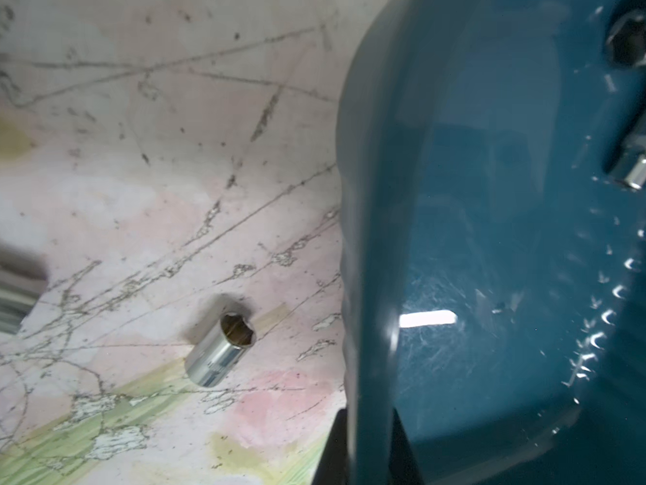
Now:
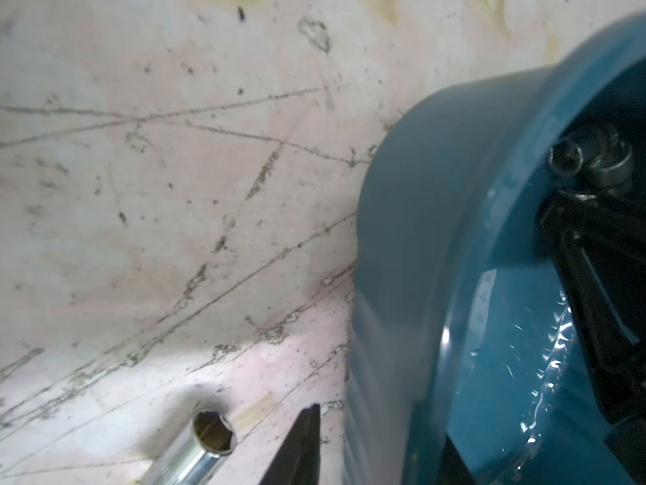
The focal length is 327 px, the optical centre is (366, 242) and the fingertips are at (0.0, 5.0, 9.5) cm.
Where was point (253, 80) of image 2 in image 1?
[249, 23]
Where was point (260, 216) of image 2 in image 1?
[264, 156]
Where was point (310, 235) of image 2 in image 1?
[312, 173]
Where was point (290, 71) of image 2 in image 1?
[285, 11]
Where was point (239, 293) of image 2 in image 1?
[251, 223]
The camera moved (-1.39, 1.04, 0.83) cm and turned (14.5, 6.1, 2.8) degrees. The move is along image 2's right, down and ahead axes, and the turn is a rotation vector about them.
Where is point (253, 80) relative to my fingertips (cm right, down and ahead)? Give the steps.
In image 1: (249, 23)
Lens distortion: small
Without the rotation = (249, 23) rotated by (-14.5, -6.1, -2.8) degrees = (217, 127)
Disparity in y = 127 − 80 = 47 px
Pixels from centre = 127 − 242 = -115 px
Depth = (focal length × move down − pixels from centre × move ahead) / disparity = (327 × 1.04 − (-115) × 0.83) / 47 = (340.08 − (-95.45)) / 47 = 435.53 / 47 = 9.3 cm
Right of the camera ≈ -3.2 cm
Down from the camera ≈ -4.3 cm
Offset = (right, down, depth) − fingertips = (-3.2, -4.3, 9.3) − (0.0, 5.0, 9.5) = (-3.2, -9.3, -0.2) cm
If I closed now, would that point be between the fingertips? no
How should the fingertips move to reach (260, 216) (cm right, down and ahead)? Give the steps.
In image 1: (264, 156)
Lens distortion: small
Without the rotation = (264, 156) rotated by (-14.5, -6.1, -2.8) degrees = (226, 245)
Disparity in x = 226 − 260 = -34 px
Pixels from centre = 226 − 366 = -140 px
Depth = (focal length × move right − pixels from centre × move ahead) / disparity = (327 × (-1.39) − (-140) × 0.83) / (-34) = (-454.53 − (-116.2)) / (-34) = -338.33 / (-34) = 10.0 cm
Right of the camera = (x − centre x) × depth / focal length = (260 − 366) × 10.0 / 327 = -3.2 cm
Down from the camera = (y − centre y) × depth / focal length = (216 − 242) × 10.0 / 327 = -0.8 cm
Offset = (right, down, depth) − fingertips = (-3.2, -0.8, 10.0) − (0.0, 5.0, 9.5) = (-3.2, -5.8, 0.5) cm
If I closed now, would that point be between the fingertips? no
